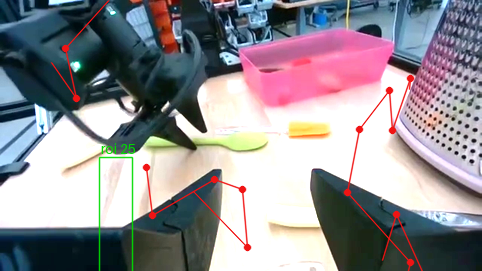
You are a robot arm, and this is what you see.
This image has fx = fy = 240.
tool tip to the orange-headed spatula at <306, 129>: 25.9 cm
